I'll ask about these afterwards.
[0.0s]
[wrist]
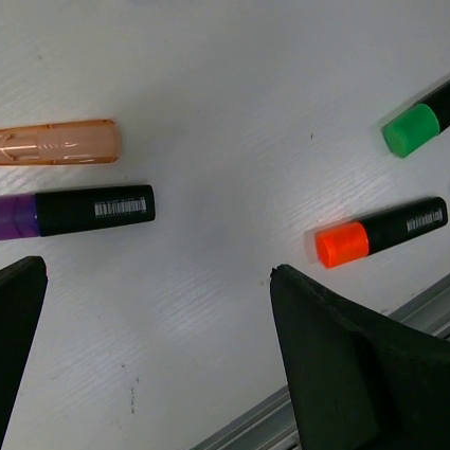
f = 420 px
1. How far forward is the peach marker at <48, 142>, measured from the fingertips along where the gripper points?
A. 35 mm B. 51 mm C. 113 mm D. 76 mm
C
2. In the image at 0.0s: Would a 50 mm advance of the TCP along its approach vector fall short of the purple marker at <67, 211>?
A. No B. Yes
B
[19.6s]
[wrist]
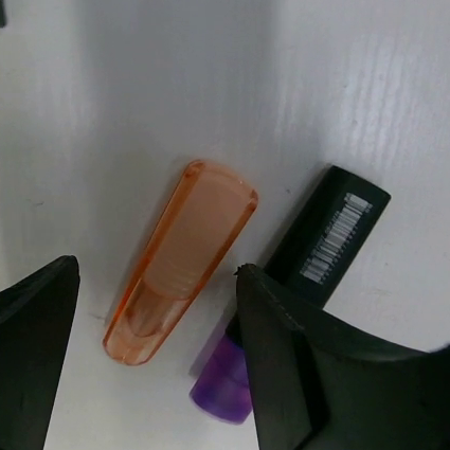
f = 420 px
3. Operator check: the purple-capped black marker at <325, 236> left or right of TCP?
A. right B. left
A
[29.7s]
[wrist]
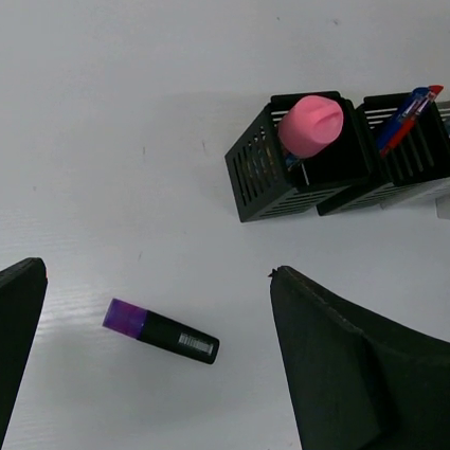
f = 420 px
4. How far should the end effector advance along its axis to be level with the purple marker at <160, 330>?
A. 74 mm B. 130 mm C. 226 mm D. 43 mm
A
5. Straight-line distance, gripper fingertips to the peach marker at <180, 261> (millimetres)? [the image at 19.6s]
12 mm
